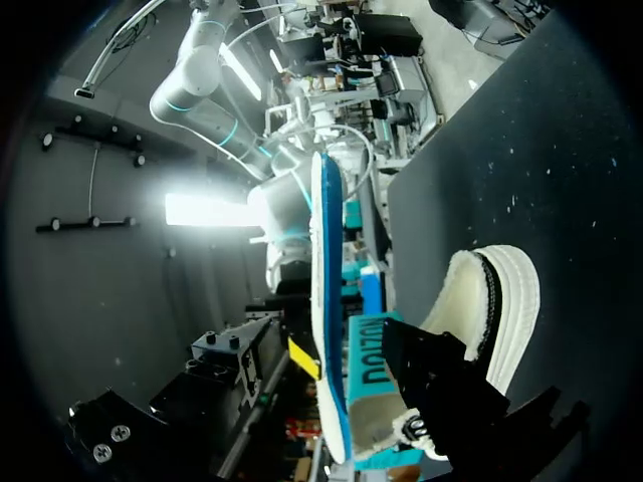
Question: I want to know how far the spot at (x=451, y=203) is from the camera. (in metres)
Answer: 0.22

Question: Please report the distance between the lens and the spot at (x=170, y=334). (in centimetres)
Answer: 206

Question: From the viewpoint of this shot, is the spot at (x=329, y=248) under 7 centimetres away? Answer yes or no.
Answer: no

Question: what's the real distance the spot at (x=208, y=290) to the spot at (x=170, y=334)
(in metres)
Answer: 1.05

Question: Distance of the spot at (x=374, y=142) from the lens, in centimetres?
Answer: 298

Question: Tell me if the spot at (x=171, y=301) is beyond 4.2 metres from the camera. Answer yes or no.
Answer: no

